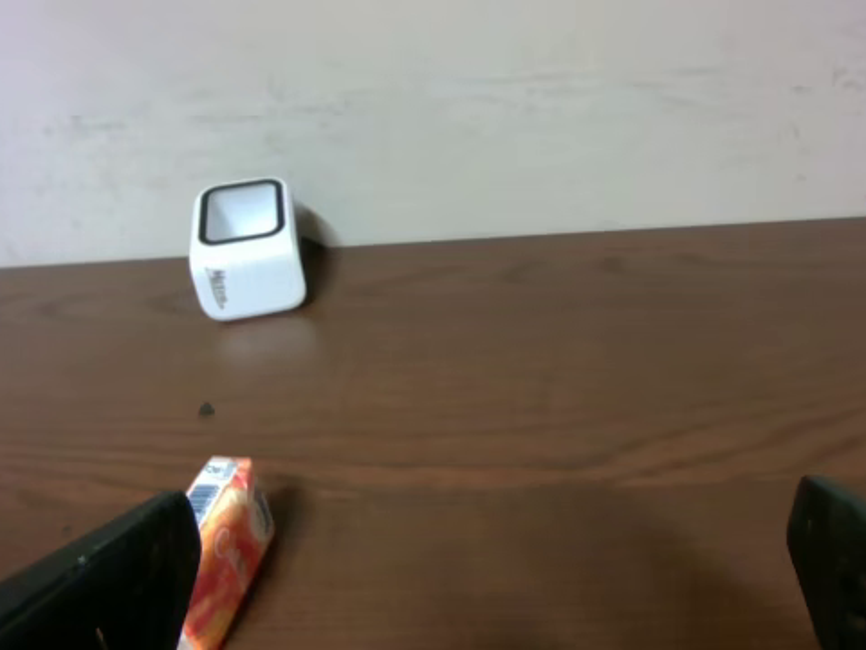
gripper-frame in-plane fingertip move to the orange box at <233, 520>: 10.9 cm to the left, then 11.2 cm down
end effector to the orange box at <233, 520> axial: 12.2 cm
